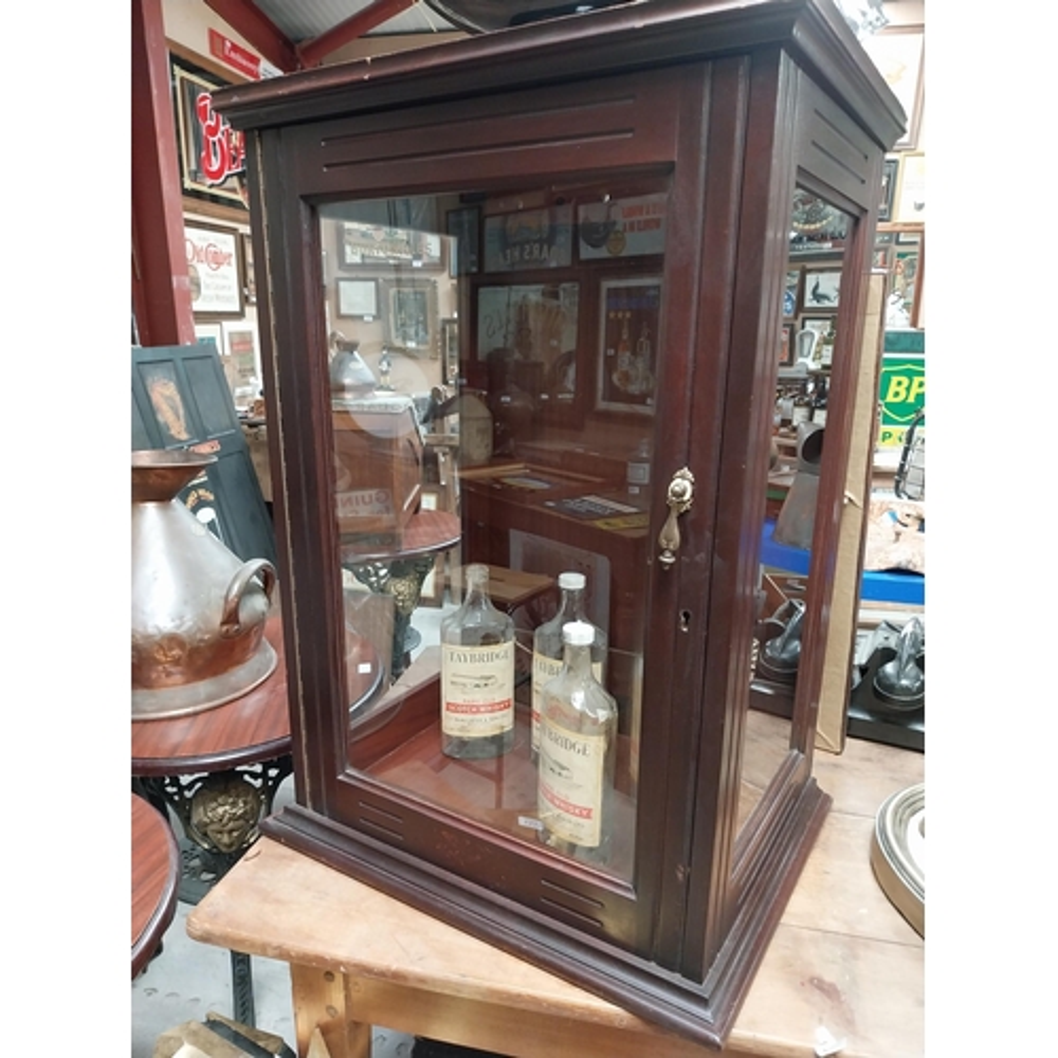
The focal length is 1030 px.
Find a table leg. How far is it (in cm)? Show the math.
Pixel: (219, 838)
Opposite edges: (214, 773), (238, 1020)
Size in the image = √((238 − 214)² + (1020 − 773)²) = 248 px
Physical size ≈ 37.7 cm
Depth = focal length × physical size ÷ size in the image = 1030 × 37.7 ÷ 248 = 156.6 cm
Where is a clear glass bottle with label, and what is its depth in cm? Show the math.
Pixel: (578, 756)
Opposite edges: (576, 621), (580, 860)
Size in the image = √((580 − 576)² + (860 − 621)²) = 239 px
Physical size ≈ 25.3 cm
Depth = focal length × physical size ÷ size in the image = 1030 × 25.3 ÷ 239 = 109.0 cm
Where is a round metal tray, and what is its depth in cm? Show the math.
Pixel: (902, 853)
Opposite edges: (900, 792), (921, 936)
Size in the image = √((921 − 900)² + (936 − 792)²) = 146 px
Physical size ≈ 16.1 cm
Depth = focal length × physical size ÷ size in the image = 1030 × 16.1 ÷ 146 = 113.6 cm
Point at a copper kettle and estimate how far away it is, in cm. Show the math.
Pixel: (189, 599)
Opposite edges: (163, 451), (208, 707)
Size in the image = √((208 − 163)² + (707 − 451)²) = 260 px
Physical size ≈ 37.5 cm
Depth = focal length × physical size ÷ size in the image = 1030 × 37.5 ÷ 260 = 148.6 cm
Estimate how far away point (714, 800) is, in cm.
94.6
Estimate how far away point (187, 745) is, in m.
1.431
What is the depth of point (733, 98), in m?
0.832
